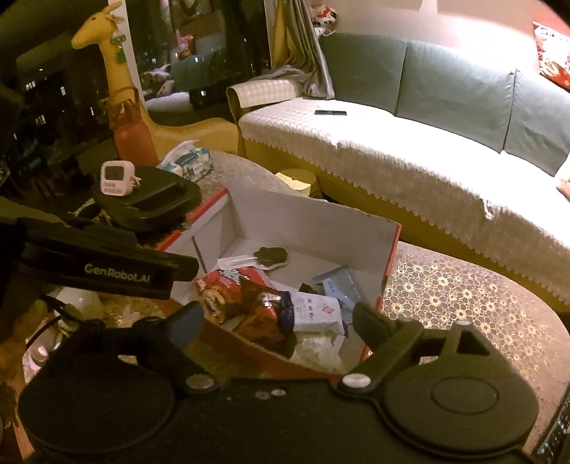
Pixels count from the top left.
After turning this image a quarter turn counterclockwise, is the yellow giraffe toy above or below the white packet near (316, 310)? Below
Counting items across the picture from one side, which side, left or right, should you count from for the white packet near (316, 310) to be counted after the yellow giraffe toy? Left
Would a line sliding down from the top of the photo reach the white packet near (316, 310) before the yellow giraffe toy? No
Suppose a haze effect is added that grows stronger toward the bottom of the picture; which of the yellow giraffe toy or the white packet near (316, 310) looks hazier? The white packet
